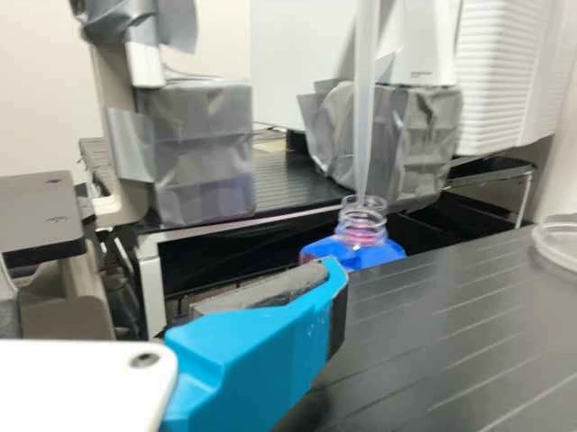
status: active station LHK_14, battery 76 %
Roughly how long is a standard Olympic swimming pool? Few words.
50 metres long

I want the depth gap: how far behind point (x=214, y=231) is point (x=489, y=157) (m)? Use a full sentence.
In this image, point (x=489, y=157) is behind point (x=214, y=231) by roughly 0.276 meters.

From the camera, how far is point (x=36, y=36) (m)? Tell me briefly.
Point (x=36, y=36) has a depth from the camera of 0.944 meters.

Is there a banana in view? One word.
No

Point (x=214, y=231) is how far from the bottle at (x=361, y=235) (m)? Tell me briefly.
From the bottle at (x=361, y=235) to point (x=214, y=231) it is 0.132 meters.

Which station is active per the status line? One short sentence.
The active station is LHK_14.

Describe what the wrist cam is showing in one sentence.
A blue and black gripper finger reaches over a dark grooved surface near a clear-necked bottle with blue on it, with grey-taped blocks and white equipment behind.

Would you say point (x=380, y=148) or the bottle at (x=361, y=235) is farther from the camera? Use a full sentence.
Seen from the camera, of point (x=380, y=148) and the bottle at (x=361, y=235) the further one is point (x=380, y=148).

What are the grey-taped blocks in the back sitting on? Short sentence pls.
They are sitting on a black slatted surface.

